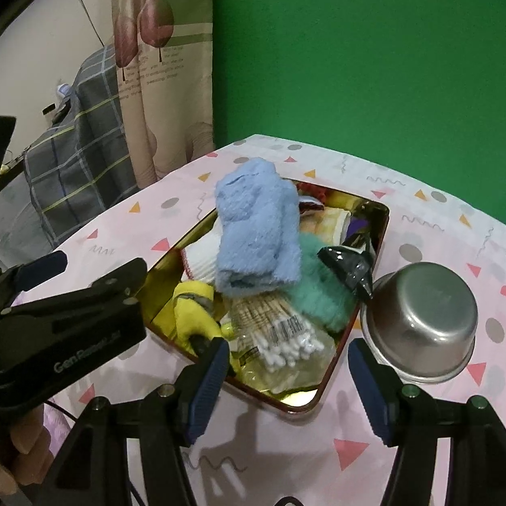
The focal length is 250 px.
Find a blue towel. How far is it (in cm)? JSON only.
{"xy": [259, 255], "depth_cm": 16.5}
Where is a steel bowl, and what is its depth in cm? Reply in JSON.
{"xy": [418, 319], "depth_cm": 17.3}
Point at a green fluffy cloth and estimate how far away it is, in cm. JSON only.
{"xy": [317, 295], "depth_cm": 17.7}
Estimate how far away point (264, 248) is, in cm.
16.7
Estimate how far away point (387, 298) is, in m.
0.199
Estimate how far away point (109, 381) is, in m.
0.174
